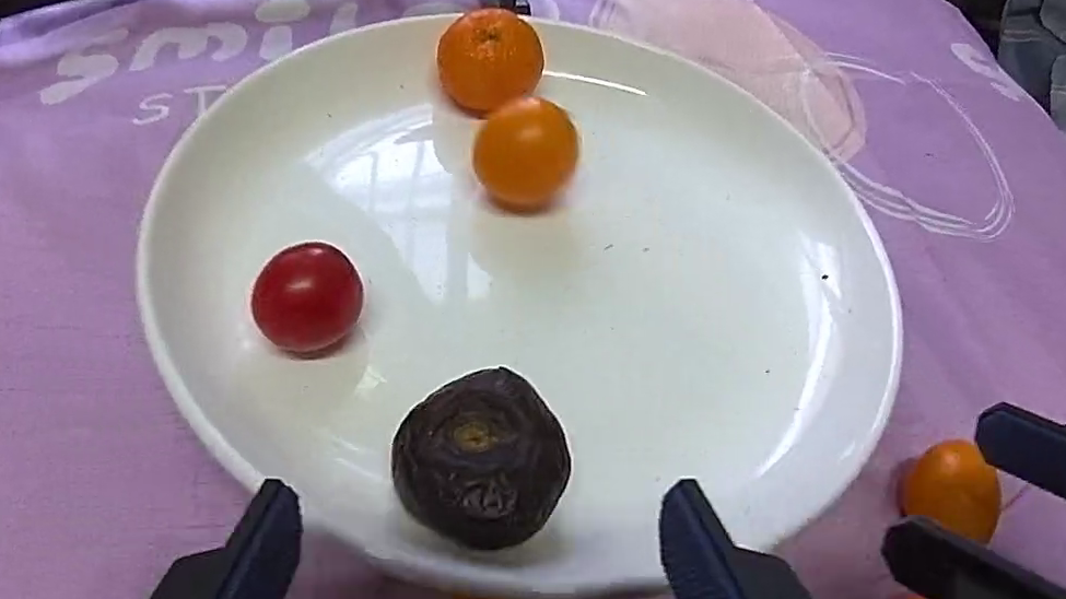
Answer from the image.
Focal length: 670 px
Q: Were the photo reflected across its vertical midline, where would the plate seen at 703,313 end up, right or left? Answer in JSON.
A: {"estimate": "left"}
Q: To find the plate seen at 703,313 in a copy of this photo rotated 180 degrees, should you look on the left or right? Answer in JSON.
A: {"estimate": "left"}
